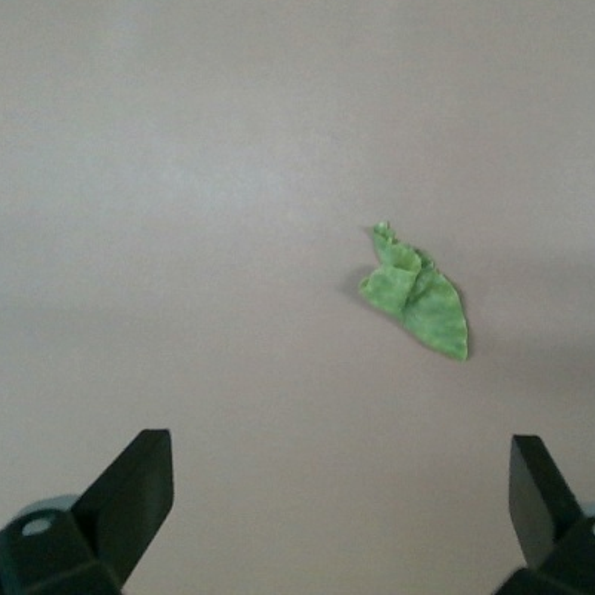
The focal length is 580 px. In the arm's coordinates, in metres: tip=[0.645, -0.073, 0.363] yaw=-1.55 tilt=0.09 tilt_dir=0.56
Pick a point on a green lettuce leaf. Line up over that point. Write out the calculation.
Green lettuce leaf: at (408, 290)
Where the gripper would land: (387, 310)
Gap right in the image ~ 0.019 m
Gap up in the image ~ 0.019 m
Image right, in the arm's axes = (cos(yaw), sin(yaw)) = (cos(-1.55), sin(-1.55)) = (0.021, -1.000)
Image up, in the arm's axes = (-sin(yaw), cos(yaw)) = (1.000, 0.021)
Move = gap right * image right + gap up * image up = 0.019 * (0.021, -1.000) + 0.019 * (1.000, 0.021) = (0.019, -0.019) m
Goal = tip + move = (0.645, -0.073) + (0.019, -0.019) = (0.664, -0.092) m
Length of the move = sqrt(0.019**2 + (-0.019)**2) = 0.027 m
Lined up already (within 0.02 m)? 0.027 >= 0.02, so no
